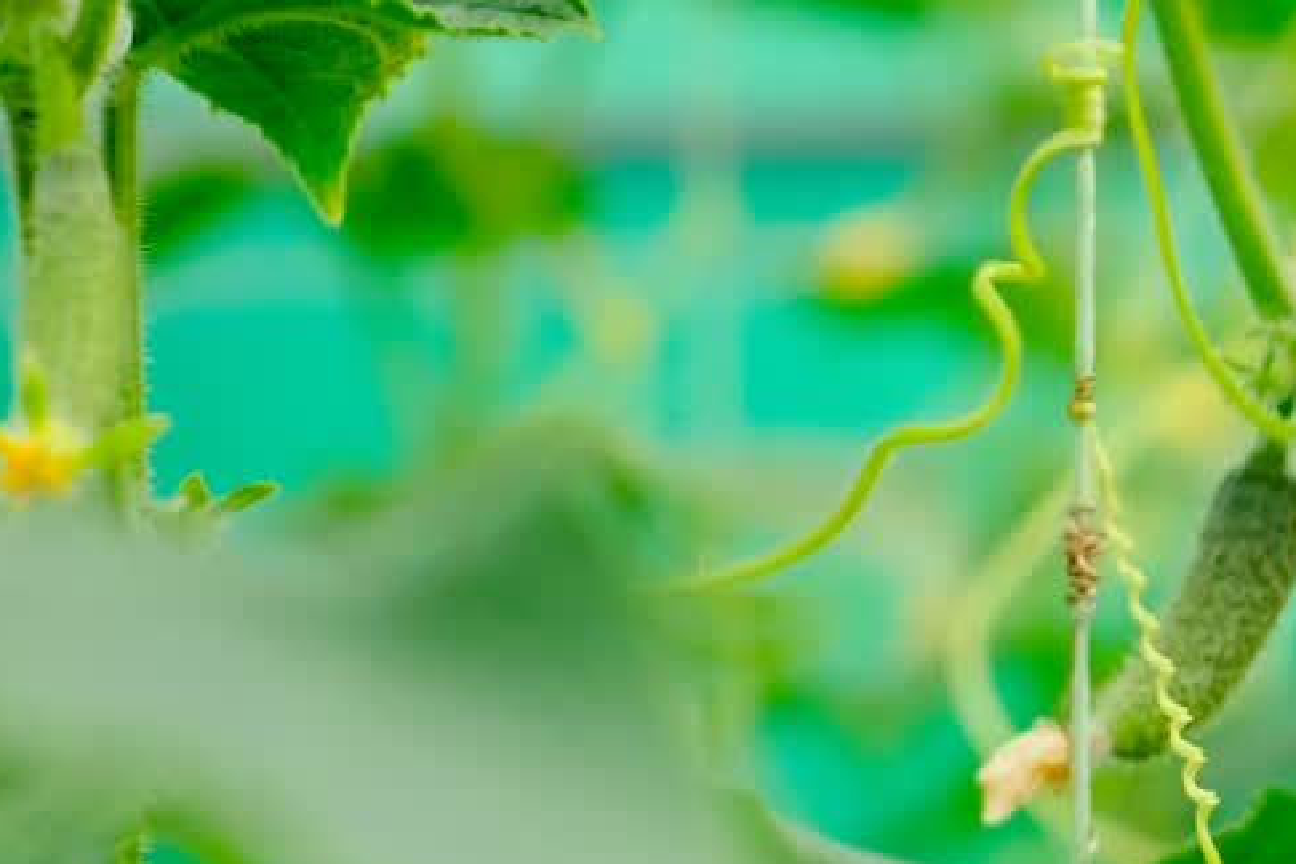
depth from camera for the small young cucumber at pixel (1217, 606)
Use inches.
roughly 23.1 in

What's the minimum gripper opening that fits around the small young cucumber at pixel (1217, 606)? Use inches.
roughly 0.4 in

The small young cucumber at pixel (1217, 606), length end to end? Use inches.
roughly 1.5 in

